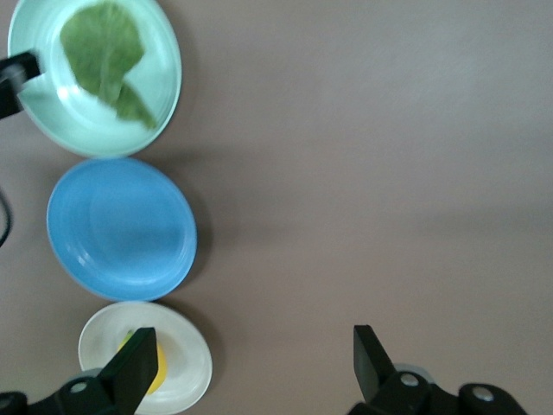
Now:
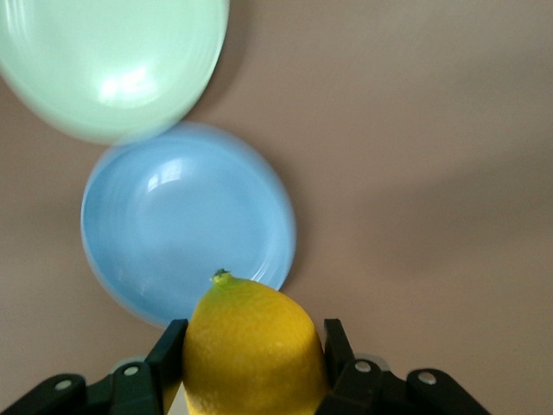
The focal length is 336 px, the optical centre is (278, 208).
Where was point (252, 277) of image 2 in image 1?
[170, 263]
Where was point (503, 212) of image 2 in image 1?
[349, 255]
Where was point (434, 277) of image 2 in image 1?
[298, 290]
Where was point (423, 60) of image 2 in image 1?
[311, 145]
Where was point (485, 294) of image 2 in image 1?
[330, 309]
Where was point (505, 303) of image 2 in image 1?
[343, 318]
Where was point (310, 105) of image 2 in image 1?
[233, 155]
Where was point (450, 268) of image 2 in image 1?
[310, 286]
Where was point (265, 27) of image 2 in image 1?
[212, 97]
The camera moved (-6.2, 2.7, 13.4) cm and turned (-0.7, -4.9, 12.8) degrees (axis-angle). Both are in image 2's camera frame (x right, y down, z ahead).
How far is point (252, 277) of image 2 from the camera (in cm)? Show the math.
In image 1: (170, 263)
Lens distortion: small
Without the rotation = (170, 263) rotated by (0.7, 4.9, -12.8) degrees = (215, 277)
Parallax in x = 215 - 252 = -37 px
Pixels from centre = 215 - 278 = -63 px
Depth = (focal length × move right - pixels from centre × move ahead) / parallax = (336 × (-6.2) - (-63) × 13.4) / (-37) = (-2083.2 - (-844.2)) / (-37) = -1239 / (-37) = 33.5 cm
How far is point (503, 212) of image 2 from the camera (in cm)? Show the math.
In image 1: (349, 255)
Lens distortion: small
Without the rotation = (349, 255) rotated by (0.7, 4.9, -12.8) degrees = (388, 231)
Parallax in x = 388 - 503 = -115 px
Pixels from centre = 388 - 278 = 110 px
Depth = (focal length × move right - pixels from centre × move ahead) / parallax = (336 × (-6.2) - 110 × 13.4) / (-115) = (-2083.2 - 1474) / (-115) = -3557.2 / (-115) = 30.9 cm
